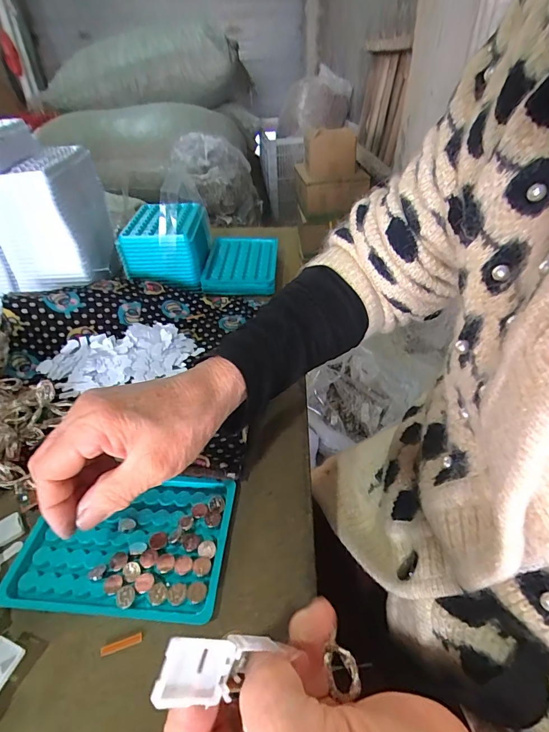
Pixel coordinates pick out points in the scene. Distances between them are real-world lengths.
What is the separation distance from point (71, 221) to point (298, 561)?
1.383ft

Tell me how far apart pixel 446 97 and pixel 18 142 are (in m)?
1.332

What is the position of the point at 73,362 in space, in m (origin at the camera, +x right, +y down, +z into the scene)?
(-0.201, -0.003, 0.396)

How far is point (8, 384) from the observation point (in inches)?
13.95

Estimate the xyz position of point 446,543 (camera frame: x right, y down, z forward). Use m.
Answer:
(0.089, 0.092, 0.206)

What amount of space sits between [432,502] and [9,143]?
0.520m

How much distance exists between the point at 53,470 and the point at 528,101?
29.1cm

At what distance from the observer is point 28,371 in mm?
401

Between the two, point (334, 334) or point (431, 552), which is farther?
point (334, 334)

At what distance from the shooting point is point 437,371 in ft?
3.795

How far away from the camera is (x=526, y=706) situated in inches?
8.18

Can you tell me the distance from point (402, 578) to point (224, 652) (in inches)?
6.34

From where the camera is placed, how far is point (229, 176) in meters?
1.772

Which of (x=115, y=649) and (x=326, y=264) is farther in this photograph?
(x=326, y=264)

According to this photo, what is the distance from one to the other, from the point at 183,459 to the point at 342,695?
135 millimetres

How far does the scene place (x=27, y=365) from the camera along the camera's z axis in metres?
0.402

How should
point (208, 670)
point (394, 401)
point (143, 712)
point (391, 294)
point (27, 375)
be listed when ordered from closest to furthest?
1. point (208, 670)
2. point (143, 712)
3. point (391, 294)
4. point (27, 375)
5. point (394, 401)

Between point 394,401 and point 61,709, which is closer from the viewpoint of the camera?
point 61,709

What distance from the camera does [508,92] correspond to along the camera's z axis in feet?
0.643

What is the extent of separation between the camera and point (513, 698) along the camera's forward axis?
213mm

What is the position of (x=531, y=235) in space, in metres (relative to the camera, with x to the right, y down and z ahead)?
(0.124, -0.063, 0.192)

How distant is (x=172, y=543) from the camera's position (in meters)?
0.257

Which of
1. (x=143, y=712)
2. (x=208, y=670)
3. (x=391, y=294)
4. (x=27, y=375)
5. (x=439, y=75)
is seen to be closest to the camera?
(x=208, y=670)
